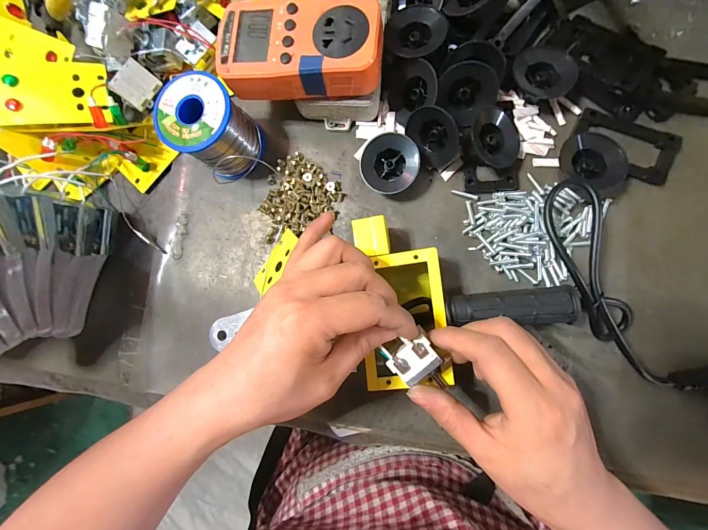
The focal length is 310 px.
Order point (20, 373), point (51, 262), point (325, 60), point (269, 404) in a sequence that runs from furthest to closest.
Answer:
point (20, 373) > point (51, 262) > point (325, 60) > point (269, 404)

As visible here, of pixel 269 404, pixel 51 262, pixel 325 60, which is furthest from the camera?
pixel 51 262

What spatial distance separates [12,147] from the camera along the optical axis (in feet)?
0.900

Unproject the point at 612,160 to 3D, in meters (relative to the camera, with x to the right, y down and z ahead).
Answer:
(0.200, -0.081, 0.236)

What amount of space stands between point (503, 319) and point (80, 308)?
375 mm

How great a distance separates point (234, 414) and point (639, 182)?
338mm

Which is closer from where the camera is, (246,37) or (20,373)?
(246,37)

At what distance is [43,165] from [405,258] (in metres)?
0.330

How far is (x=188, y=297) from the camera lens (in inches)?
11.41

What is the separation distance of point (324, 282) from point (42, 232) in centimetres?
24.5

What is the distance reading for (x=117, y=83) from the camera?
0.284m

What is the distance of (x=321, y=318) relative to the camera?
153 millimetres

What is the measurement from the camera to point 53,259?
0.869 feet

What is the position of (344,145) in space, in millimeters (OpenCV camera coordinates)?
(-8, -112, 286)

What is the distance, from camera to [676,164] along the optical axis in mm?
246

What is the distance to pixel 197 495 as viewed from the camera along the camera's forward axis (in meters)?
1.076

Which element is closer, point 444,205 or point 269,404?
point 269,404

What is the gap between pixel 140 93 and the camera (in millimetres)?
295

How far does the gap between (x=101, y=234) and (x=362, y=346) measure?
0.281m

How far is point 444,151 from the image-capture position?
10.06 inches

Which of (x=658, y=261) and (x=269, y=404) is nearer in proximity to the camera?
(x=269, y=404)

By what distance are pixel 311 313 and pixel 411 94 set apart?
0.701 ft

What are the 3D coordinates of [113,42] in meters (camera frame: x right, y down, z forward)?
(-0.221, -0.205, 0.282)
